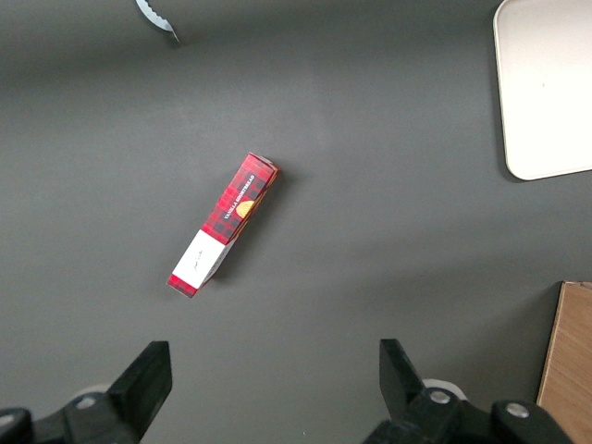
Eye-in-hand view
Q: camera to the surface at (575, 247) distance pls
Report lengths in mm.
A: 564mm.
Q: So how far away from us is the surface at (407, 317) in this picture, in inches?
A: 23.0in.
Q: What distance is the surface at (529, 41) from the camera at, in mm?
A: 519mm.
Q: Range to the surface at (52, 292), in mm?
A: 587mm.
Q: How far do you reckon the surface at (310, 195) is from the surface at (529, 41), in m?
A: 0.389m.
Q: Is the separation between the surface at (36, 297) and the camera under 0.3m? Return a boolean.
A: False
